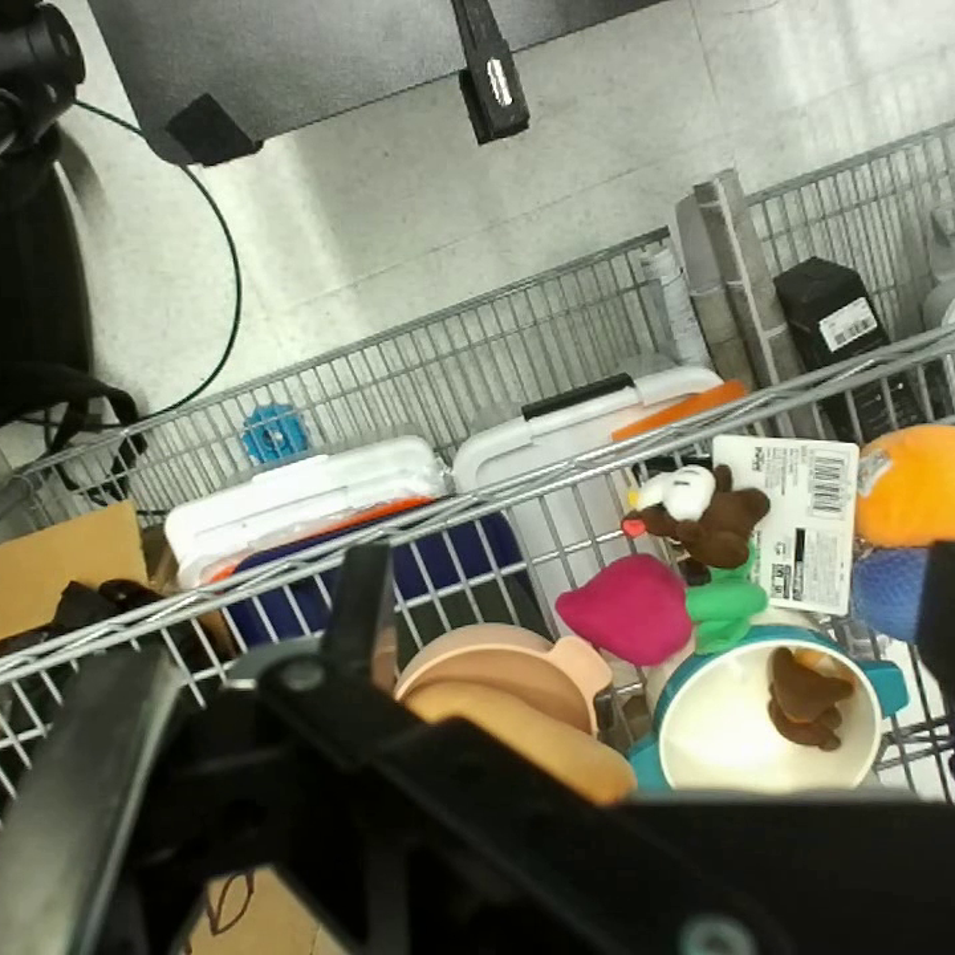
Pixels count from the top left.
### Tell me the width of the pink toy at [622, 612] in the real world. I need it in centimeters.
6.4

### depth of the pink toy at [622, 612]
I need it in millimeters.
546

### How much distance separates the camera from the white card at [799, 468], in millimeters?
529

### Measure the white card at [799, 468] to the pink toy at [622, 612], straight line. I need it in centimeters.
12.5

